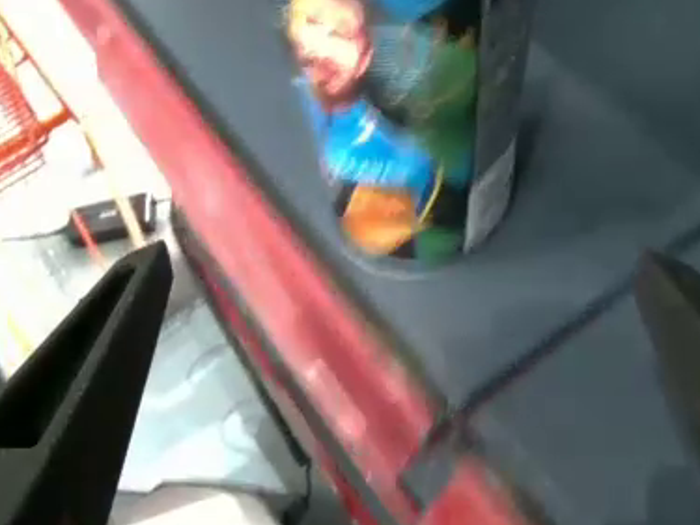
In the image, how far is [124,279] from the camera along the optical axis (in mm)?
109

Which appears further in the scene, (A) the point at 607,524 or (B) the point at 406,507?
(B) the point at 406,507

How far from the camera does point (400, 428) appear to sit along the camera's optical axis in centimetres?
21.4

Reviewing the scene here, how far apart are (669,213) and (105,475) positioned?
21.2 centimetres

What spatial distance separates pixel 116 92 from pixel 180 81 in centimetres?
6.5

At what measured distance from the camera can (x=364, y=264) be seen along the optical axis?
230 mm

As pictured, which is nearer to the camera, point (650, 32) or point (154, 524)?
point (650, 32)

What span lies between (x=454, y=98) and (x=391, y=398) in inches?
4.17

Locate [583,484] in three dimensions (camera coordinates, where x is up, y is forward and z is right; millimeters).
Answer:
(-67, 179, 70)

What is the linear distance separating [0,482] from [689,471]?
0.182 meters

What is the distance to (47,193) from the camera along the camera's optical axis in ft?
4.624

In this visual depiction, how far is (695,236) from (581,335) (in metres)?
0.061

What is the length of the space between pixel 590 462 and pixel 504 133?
0.337 ft

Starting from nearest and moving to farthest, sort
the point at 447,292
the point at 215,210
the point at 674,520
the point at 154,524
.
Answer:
the point at 674,520
the point at 447,292
the point at 215,210
the point at 154,524

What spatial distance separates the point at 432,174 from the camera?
17.7cm

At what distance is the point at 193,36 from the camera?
311 millimetres

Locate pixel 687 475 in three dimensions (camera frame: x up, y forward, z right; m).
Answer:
(-0.064, 0.177, 0.101)

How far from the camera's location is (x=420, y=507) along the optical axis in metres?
0.217

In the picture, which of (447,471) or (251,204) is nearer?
(447,471)

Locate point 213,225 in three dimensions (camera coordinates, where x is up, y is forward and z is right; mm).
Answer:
(18, 293, -64)

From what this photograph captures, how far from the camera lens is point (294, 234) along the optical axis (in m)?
0.248

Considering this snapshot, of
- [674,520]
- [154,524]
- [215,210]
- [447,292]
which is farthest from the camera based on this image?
[154,524]

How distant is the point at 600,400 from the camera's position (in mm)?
192
